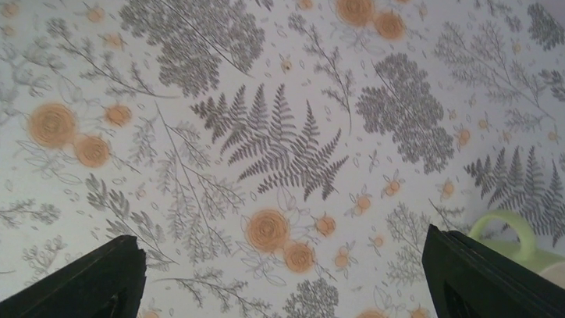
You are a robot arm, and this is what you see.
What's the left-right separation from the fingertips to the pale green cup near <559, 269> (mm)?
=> right by 215 millimeters
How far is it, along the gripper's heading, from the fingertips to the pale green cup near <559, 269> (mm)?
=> 127 millimeters
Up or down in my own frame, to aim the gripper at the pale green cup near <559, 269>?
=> down
